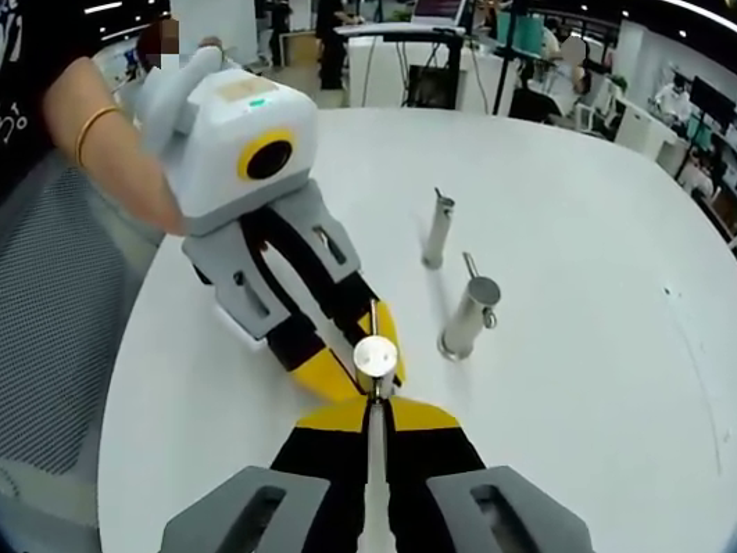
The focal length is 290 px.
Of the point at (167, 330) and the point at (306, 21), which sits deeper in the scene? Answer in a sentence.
Between the point at (167, 330) and the point at (306, 21), the object deeper in the scene is the point at (306, 21).
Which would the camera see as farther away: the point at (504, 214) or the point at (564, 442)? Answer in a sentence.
From the camera's viewpoint, the farther of the point at (504, 214) and the point at (564, 442) is the point at (504, 214).
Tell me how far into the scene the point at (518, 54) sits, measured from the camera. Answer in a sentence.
Measured from the camera, the point at (518, 54) is 115.5 centimeters away.
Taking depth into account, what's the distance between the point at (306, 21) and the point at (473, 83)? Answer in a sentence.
The point at (306, 21) and the point at (473, 83) sit about 377.8 centimeters from each other.
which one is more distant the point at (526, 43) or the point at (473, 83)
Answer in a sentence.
Of the point at (526, 43) and the point at (473, 83), the more distant from the viewpoint is the point at (473, 83).
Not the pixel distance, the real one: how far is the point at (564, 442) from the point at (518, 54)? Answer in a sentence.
Taking depth into account, the point at (564, 442) and the point at (518, 54) are 186.0 centimeters apart.
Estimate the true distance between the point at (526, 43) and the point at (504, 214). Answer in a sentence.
A straight line from the point at (526, 43) to the point at (504, 214) would be 165.8 centimeters long.
